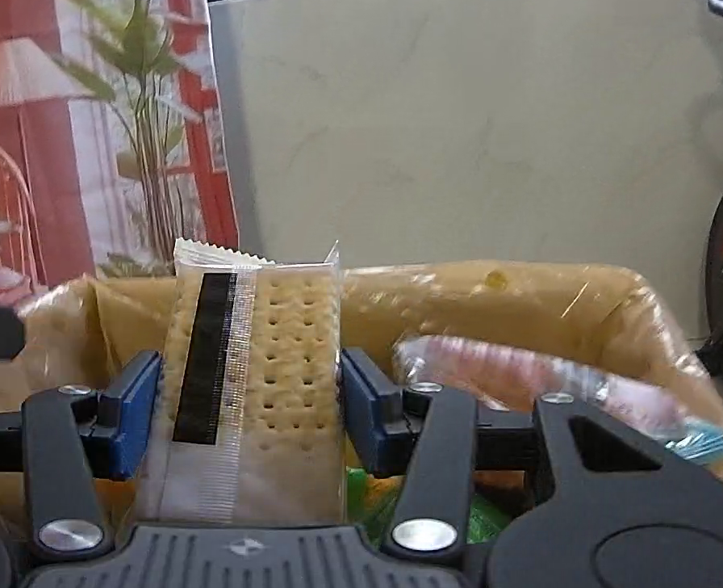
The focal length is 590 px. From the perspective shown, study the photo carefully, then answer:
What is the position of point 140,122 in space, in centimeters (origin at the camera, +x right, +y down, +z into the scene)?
(-44.4, -34.6, 113.2)

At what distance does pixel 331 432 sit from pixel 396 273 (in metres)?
0.175

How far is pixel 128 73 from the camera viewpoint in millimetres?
1085

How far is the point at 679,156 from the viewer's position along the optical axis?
1.363 meters

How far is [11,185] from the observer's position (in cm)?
93.0

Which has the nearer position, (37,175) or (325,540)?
(325,540)

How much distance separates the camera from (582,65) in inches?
52.18

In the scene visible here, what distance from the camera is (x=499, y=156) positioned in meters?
1.438

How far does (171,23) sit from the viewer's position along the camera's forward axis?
1.144 metres

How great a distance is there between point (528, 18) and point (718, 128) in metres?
0.575

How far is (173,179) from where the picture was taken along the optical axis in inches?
48.43

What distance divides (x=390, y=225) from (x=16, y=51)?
984 millimetres

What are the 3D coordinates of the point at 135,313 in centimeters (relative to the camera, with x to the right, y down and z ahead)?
(-12.0, 1.2, 30.8)

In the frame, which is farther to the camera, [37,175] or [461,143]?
[461,143]

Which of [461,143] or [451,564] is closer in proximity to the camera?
[451,564]

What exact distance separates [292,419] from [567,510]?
68 millimetres

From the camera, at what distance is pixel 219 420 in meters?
0.120
